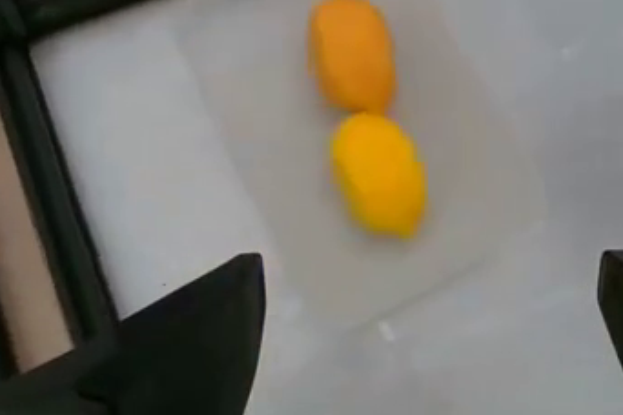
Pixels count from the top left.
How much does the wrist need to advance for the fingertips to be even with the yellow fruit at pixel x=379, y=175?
around 7.4 inches
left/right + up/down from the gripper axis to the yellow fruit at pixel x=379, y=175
0.3 inches left; 1.7 inches down
